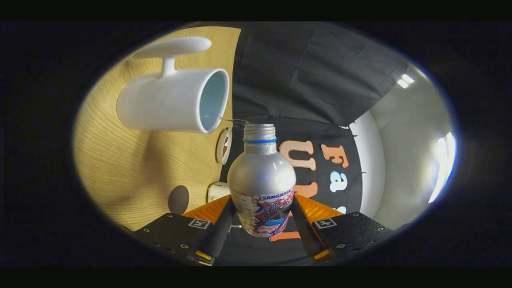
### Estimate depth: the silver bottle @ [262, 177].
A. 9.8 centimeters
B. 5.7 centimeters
A

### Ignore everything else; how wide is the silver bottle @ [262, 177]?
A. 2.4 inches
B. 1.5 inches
A

